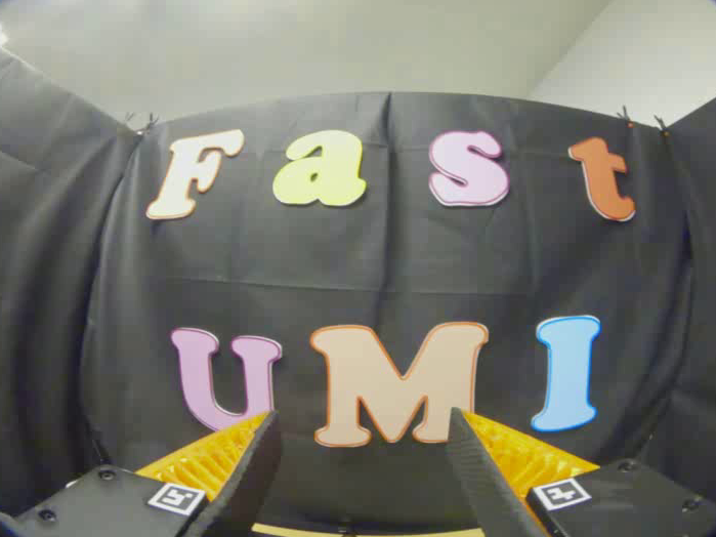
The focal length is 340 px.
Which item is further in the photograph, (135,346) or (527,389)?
(135,346)

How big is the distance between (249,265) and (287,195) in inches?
8.63

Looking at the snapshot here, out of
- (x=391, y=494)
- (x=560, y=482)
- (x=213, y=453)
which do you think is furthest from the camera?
(x=391, y=494)

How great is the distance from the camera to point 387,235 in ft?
2.403

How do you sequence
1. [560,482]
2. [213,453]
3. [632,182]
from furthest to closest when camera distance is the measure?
1. [632,182]
2. [213,453]
3. [560,482]

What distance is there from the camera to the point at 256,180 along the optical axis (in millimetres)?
830

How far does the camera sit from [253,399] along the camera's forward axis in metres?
0.659

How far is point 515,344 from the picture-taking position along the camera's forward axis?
0.635 m

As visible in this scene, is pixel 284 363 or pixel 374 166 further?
pixel 374 166

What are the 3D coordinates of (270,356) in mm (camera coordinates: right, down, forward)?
(-188, 213, 680)

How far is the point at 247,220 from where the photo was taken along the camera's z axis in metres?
0.792

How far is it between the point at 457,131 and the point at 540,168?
0.819 ft

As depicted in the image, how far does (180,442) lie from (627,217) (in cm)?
133.9

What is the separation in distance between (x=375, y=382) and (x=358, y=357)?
0.070 meters

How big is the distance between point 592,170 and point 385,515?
3.735 feet

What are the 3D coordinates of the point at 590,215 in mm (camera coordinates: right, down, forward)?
(584, -160, 693)

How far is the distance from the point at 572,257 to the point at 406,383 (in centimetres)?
50.2

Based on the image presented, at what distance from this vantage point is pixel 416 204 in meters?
0.754

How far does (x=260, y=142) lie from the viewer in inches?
34.59

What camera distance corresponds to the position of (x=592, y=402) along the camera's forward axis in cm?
57.0

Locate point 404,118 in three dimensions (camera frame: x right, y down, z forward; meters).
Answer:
(0.124, -0.482, 0.847)

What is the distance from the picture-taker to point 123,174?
918 millimetres

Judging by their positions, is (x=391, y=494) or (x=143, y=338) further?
(x=143, y=338)
